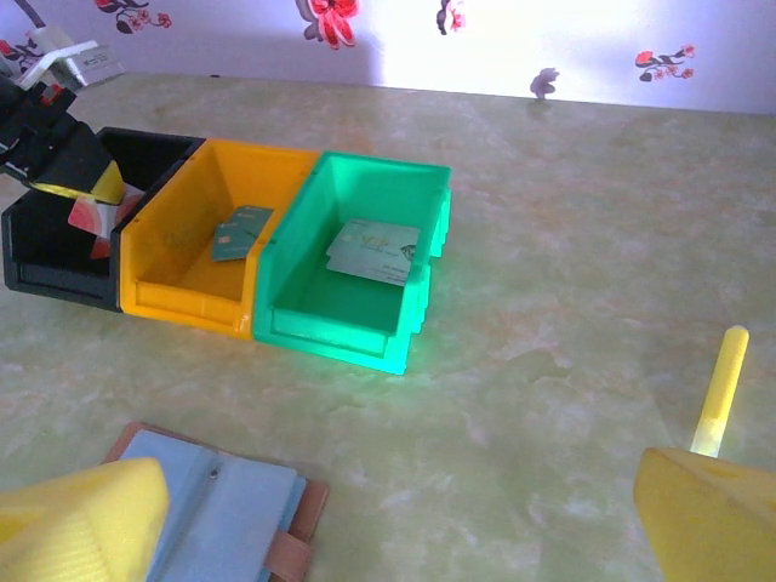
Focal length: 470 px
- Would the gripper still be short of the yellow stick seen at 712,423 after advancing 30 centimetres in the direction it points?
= No
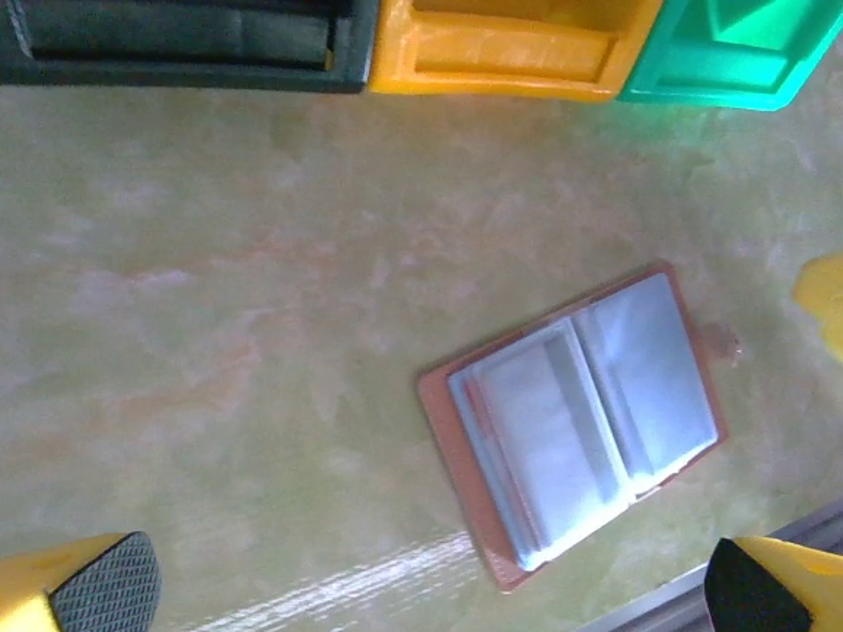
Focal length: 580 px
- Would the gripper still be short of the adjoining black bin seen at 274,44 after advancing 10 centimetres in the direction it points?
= Yes
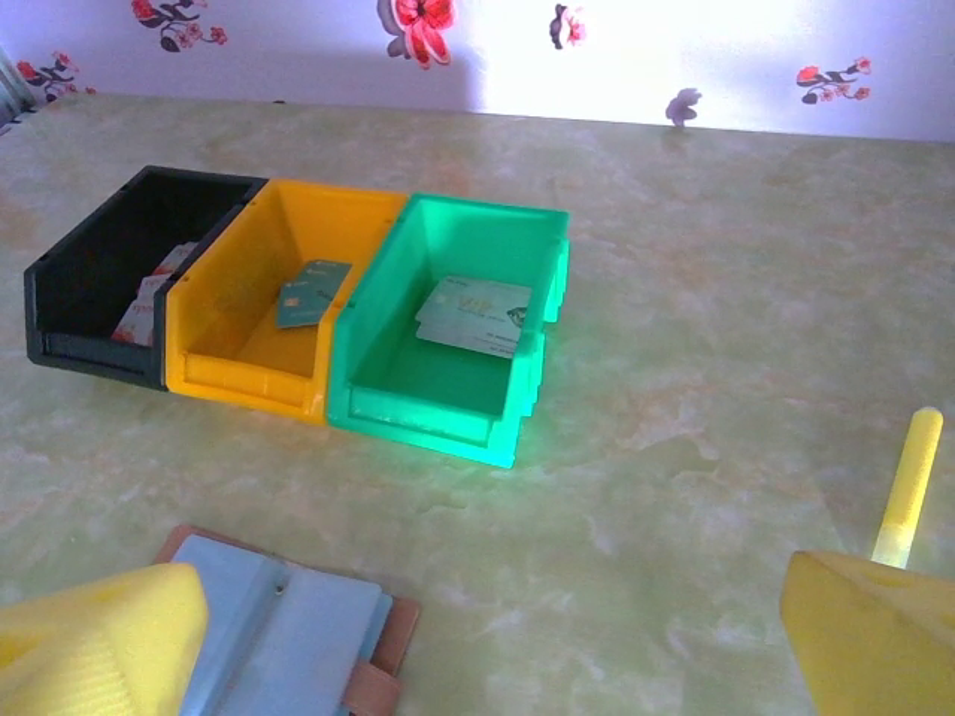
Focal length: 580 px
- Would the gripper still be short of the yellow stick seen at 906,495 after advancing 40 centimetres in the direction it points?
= No
